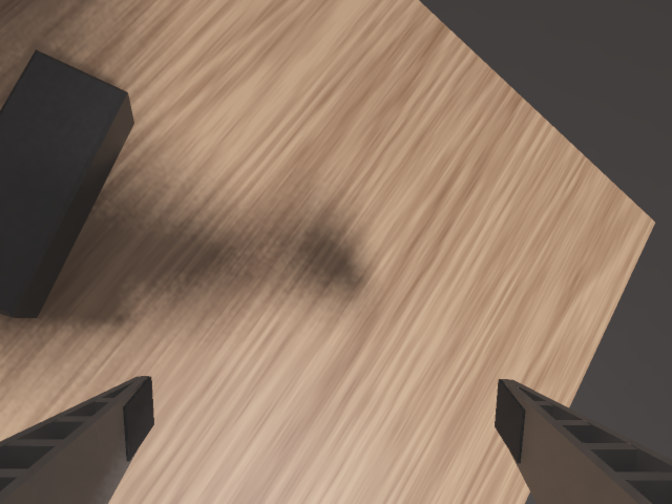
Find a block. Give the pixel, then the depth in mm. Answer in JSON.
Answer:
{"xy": [51, 172], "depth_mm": 133}

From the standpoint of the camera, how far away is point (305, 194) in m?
0.184

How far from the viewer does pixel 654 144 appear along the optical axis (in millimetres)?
249

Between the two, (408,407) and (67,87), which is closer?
(67,87)

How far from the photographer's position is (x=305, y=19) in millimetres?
194

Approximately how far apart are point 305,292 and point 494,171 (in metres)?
0.102

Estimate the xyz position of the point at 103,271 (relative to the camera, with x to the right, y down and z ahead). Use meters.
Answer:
(-0.076, 0.006, 0.158)

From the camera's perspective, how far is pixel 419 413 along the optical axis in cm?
18.6

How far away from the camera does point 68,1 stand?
0.166 m

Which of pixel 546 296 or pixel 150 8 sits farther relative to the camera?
pixel 546 296

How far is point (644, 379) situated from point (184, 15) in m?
0.254

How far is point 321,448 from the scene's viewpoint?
0.566ft

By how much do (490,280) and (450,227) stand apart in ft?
0.094

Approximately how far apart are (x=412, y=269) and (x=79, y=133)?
0.409 ft

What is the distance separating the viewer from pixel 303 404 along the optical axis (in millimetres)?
173

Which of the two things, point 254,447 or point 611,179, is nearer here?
point 254,447

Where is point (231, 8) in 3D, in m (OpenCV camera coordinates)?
(-0.040, -0.093, 0.184)

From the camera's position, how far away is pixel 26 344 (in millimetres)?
149
